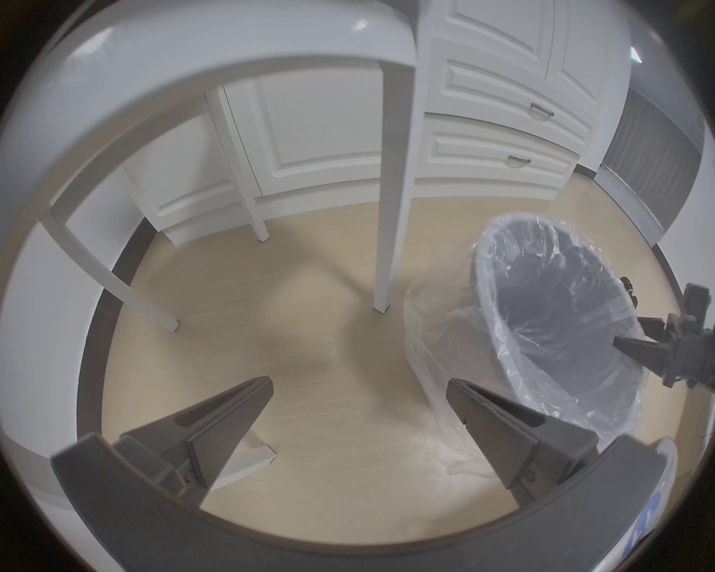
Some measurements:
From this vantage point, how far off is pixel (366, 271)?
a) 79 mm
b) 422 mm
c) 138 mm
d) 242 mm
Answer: b
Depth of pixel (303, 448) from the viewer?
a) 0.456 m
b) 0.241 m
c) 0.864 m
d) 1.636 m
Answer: b
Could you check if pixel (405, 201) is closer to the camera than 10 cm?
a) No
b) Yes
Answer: a
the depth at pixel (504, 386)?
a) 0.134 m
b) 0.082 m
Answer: b
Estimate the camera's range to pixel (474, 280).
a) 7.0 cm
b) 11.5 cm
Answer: b
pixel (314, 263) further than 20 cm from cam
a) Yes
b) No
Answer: a
